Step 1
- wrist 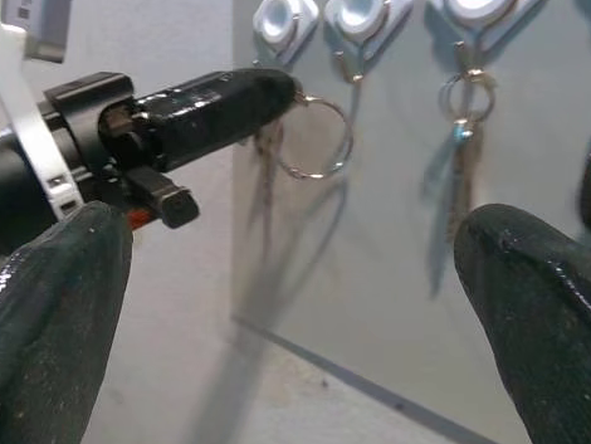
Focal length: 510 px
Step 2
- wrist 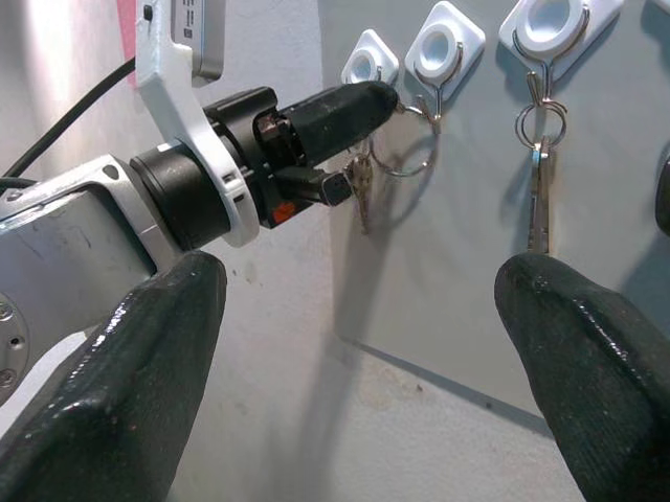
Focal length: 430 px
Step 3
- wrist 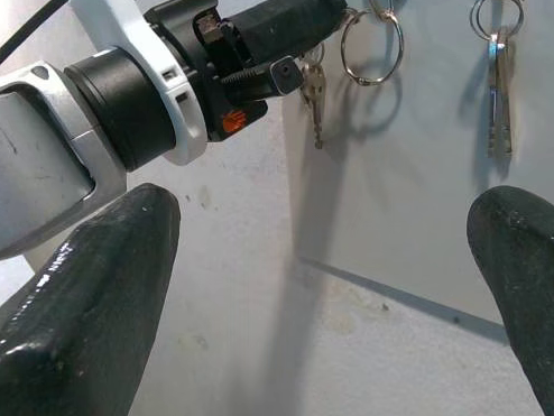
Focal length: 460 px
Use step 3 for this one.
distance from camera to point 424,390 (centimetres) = 28.7
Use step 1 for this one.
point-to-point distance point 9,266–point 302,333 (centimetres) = 26.2
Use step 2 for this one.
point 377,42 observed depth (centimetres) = 25.6
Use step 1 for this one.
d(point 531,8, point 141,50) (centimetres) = 32.1
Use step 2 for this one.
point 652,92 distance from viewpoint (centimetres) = 16.3
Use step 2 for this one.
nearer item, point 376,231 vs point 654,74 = point 654,74
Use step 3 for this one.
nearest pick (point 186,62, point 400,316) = point 186,62
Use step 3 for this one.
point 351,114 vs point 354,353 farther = point 354,353
